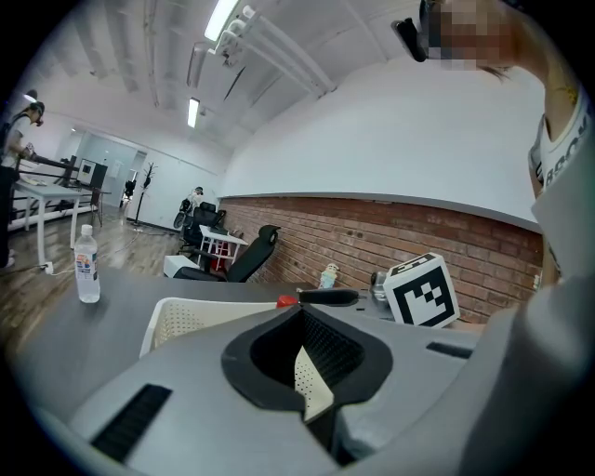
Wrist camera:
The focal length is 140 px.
What distance is pixel <184, 183> from the camera at (inches)? Digits only.
134.8
How far is pixel <184, 183> located from pixel <413, 257> (inches)? Digits only.
204.3
Is pixel <360, 254> nearer to the point the photo was taken from than pixel <413, 257>? Write 1 for yes and 0 for no.
0
Depth estimate for pixel <171, 192>, please. (Unit: inches) Digits only.
127.1
